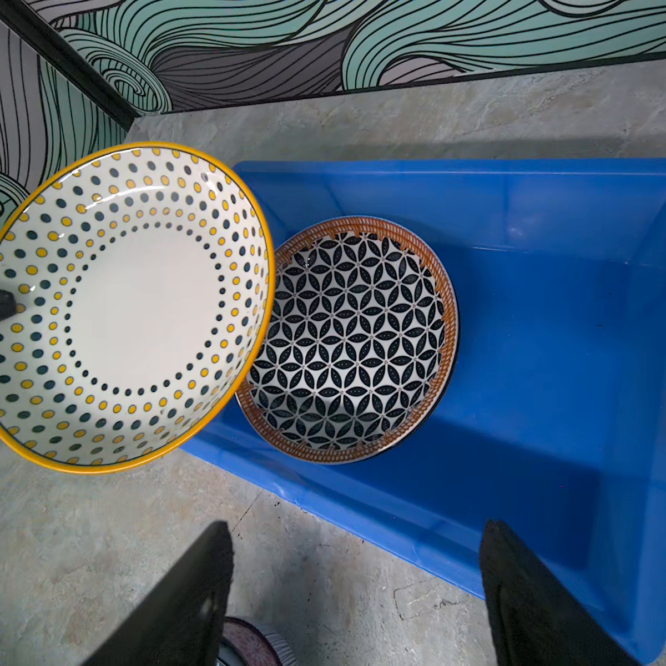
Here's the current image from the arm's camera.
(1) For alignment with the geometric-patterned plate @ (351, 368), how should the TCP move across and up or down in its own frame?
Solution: right: 0.2 cm; down: 9.3 cm
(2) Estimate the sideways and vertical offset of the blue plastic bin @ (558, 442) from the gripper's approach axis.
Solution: right: 15.0 cm; down: 10.4 cm
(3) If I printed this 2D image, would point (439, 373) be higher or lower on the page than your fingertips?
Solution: higher
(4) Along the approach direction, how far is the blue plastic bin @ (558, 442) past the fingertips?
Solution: 14.4 cm
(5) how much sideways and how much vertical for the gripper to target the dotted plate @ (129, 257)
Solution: left: 16.0 cm; up: 0.7 cm
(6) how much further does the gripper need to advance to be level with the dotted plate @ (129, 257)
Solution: 20.5 cm
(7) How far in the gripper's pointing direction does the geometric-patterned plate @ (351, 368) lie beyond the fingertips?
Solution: 22.0 cm
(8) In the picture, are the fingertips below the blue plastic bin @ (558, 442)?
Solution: yes
